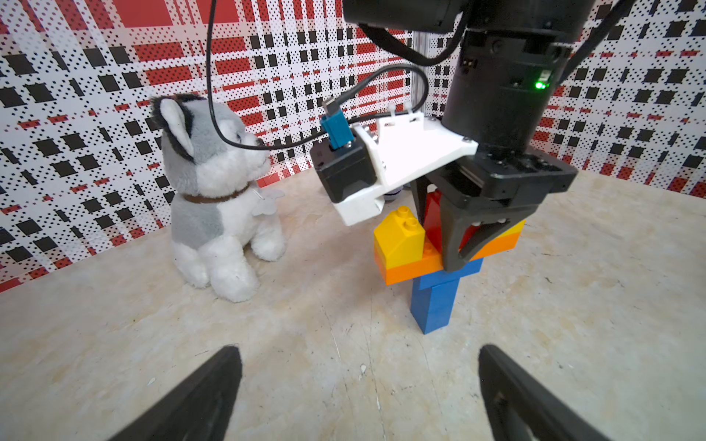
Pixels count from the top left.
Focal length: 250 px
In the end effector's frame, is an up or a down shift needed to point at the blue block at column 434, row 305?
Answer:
Move the gripper down.
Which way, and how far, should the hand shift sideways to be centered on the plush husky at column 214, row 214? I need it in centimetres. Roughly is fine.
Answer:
Approximately 17cm to the left.
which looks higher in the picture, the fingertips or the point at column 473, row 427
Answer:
In the picture, the fingertips appear higher than the point at column 473, row 427.
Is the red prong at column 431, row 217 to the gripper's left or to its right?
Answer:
For the red prong at column 431, row 217, it's right.
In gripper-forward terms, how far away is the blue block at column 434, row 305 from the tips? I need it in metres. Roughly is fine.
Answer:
The blue block at column 434, row 305: 0.12m.
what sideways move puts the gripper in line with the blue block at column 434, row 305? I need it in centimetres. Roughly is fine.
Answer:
Something like 8cm to the right.
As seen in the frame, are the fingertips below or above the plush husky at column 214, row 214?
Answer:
In the frame, the fingertips are below the plush husky at column 214, row 214.
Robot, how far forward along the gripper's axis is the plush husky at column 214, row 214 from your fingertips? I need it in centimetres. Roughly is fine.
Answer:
Around 21cm to go.
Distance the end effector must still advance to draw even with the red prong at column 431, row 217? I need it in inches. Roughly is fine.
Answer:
Approximately 5in.
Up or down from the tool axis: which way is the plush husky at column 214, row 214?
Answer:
Go down.
